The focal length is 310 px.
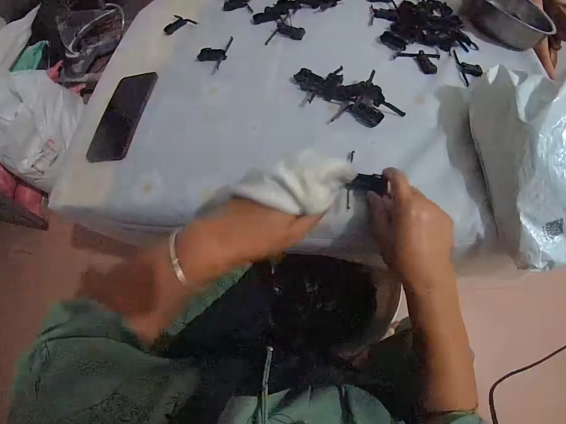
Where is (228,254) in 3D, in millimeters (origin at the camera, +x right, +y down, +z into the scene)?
(-45, 34, 251)

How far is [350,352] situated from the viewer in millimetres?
472

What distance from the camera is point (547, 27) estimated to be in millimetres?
471

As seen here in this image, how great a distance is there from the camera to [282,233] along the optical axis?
25.8 centimetres

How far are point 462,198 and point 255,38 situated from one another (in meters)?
0.409

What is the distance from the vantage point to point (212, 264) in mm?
249

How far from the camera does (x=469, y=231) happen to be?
0.333 meters

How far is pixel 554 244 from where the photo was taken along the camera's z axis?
269mm

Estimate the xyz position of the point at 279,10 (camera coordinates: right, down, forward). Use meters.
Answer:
(-0.018, -0.376, 0.488)

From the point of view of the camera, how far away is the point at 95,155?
0.387 m

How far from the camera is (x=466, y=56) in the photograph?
43.4cm

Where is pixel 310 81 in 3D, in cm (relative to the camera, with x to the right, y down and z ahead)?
(3.6, -18.6, 41.2)

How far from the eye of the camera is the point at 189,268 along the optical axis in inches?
9.82
